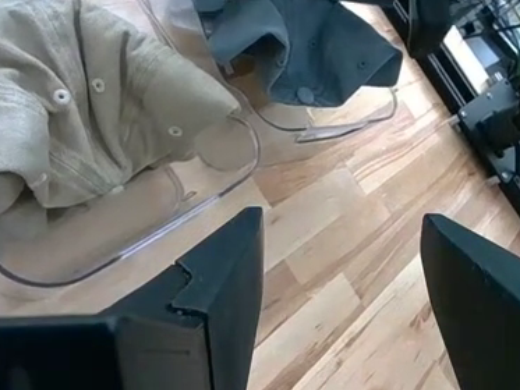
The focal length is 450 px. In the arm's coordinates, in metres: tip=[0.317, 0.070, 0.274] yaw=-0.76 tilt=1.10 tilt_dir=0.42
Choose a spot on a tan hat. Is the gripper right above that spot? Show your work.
Tan hat: at (35, 112)
Where the gripper would land: (76, 382)
Offset right in the image ≈ -0.079 m
Offset up in the image ≈ 0.105 m
Image right, in the arm's axes = (cos(yaw), sin(yaw)) = (cos(-0.76), sin(-0.76)) = (0.725, -0.689)
Image up, in the arm's axes = (-sin(yaw), cos(yaw)) = (0.689, 0.725)
Move = offset right × image right + offset up × image up = -0.079 × (0.725, -0.689) + 0.105 × (0.689, 0.725) = (0.015, 0.131) m
New position = tip + move = (0.317, 0.070) + (0.015, 0.131) = (0.332, 0.201) m
Distance to move = √(0.015² + 0.131²) = 0.132 m
Lined up (within 0.02 m)? 0.132 ≥ 0.02, so no
